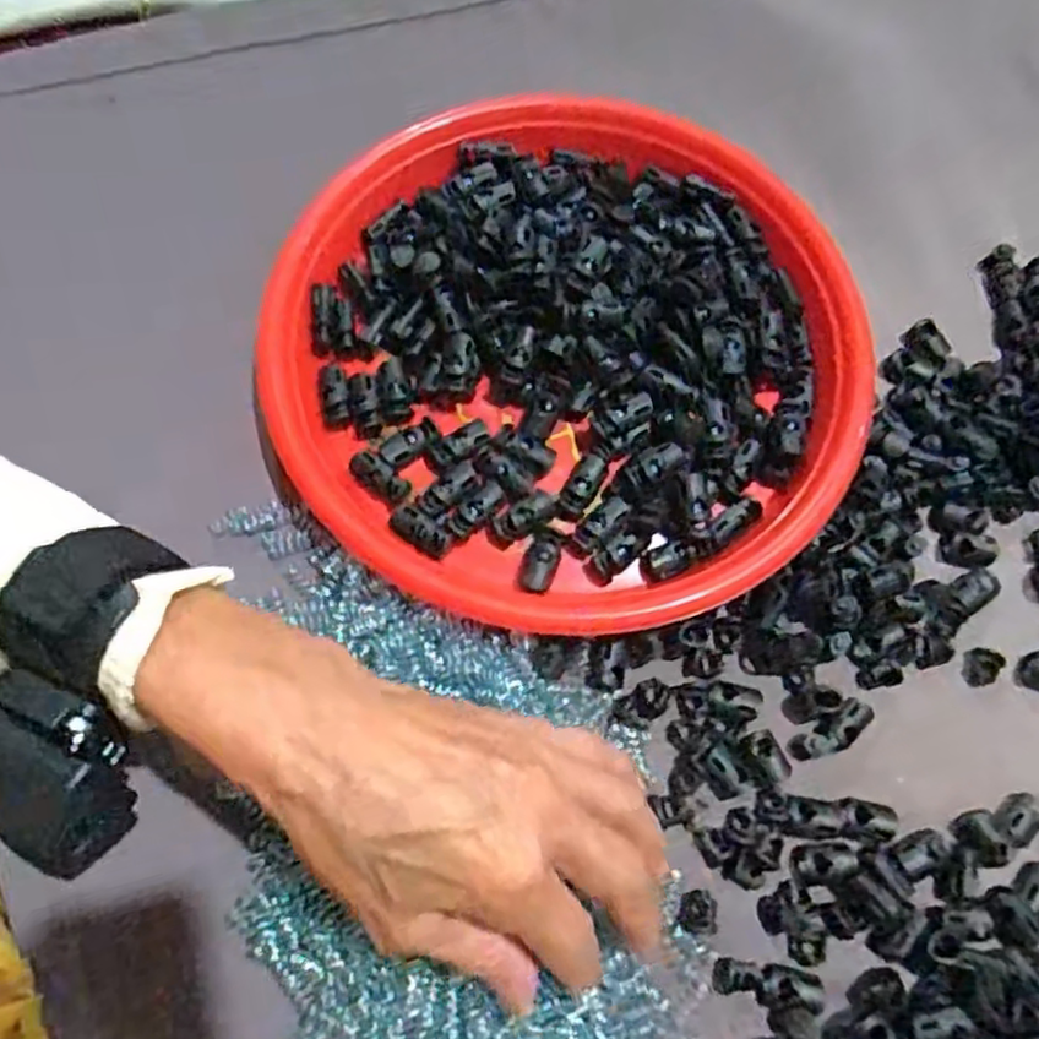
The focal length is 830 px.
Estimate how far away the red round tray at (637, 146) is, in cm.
36.2
